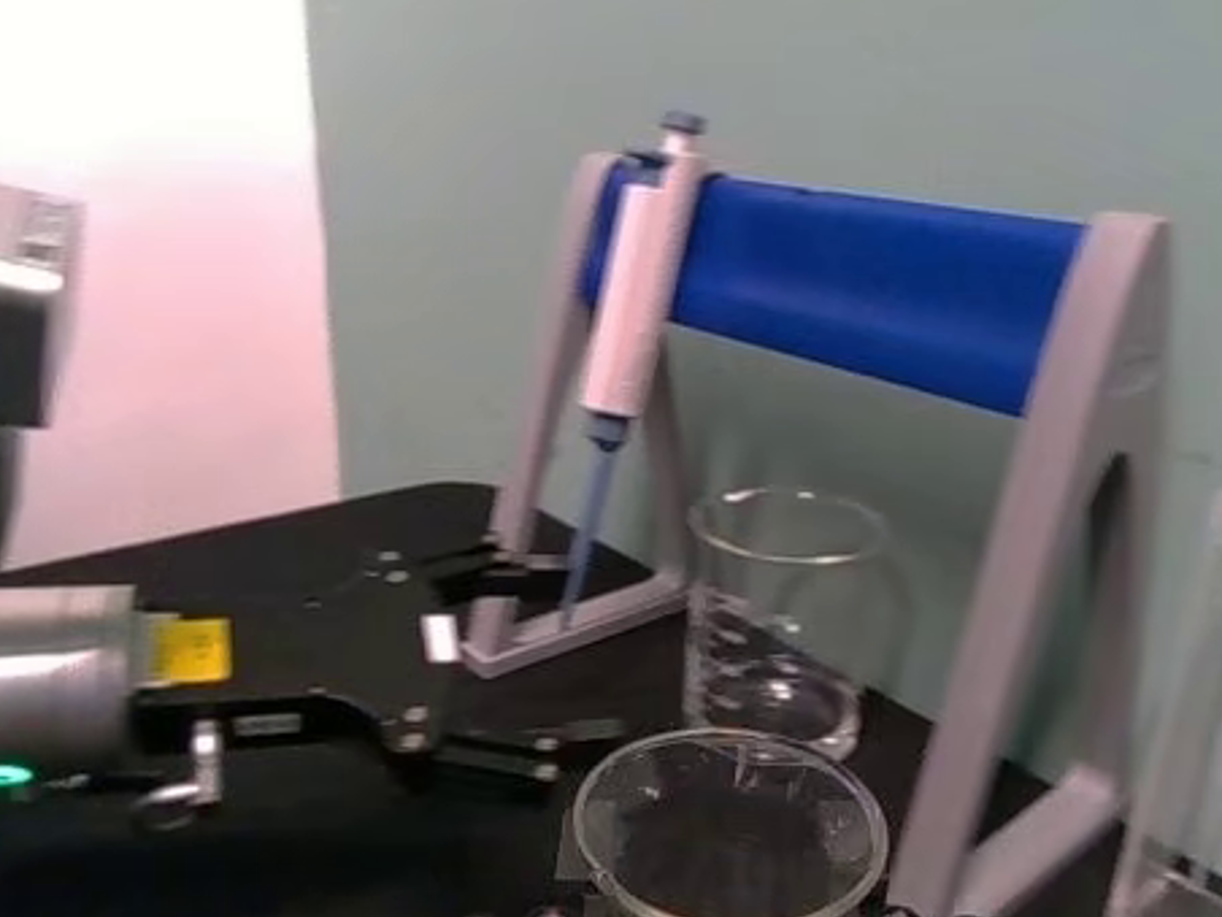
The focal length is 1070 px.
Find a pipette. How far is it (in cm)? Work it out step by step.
Pixel: (652, 220)
Edges: (587, 360), (652, 376)
Span in pixels = √((652 - 587)² + (376 - 360)²) = 67 px
Real span ≈ 3.1 cm
Depth = focal length × real span / span in pixels = 1070 × 3.1 / 67 = 49.5 cm
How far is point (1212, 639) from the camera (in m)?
0.379
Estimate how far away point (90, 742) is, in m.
0.311
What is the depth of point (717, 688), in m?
0.502
